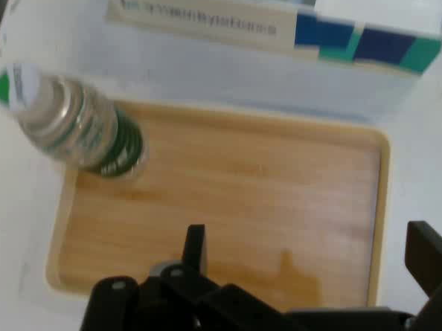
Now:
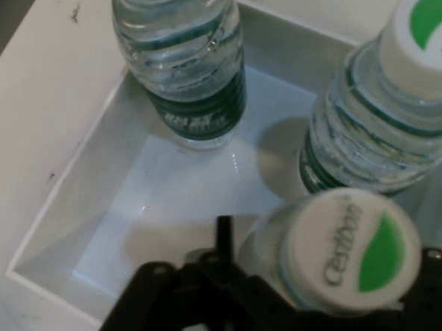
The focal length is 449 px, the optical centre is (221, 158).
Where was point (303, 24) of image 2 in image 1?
out of view
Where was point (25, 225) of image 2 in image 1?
[90, 0]
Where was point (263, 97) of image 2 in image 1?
out of view
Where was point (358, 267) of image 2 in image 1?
out of view
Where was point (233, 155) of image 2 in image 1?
out of view
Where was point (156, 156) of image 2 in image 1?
out of view
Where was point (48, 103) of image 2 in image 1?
out of view
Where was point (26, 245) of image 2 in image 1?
out of view
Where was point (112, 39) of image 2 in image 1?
out of view
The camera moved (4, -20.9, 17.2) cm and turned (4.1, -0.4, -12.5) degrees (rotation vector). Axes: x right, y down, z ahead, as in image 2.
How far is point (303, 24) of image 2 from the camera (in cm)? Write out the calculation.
In image 1: out of view, so can't triangulate
Estimated depth: about 25.6 cm
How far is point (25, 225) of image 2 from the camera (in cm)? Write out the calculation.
In image 1: (90, 0)
Lens distortion: small
With the camera's turn undone = (90, 0) rotated by (-4.1, 0.4, 12.5) degrees = (129, 12)
Parallax in y = 12 - 225 = -213 px
Pixels from centre = 12 - 158 = -146 px
Depth = (focal length * move down - pixels from centre * move ahead) / parallax = (449 * (-20.9) - (-146) * 17.2) / (-213) = (-9384.1 - (-2511.2)) / (-213) = -6872.9 / (-213) = 32.3 cm
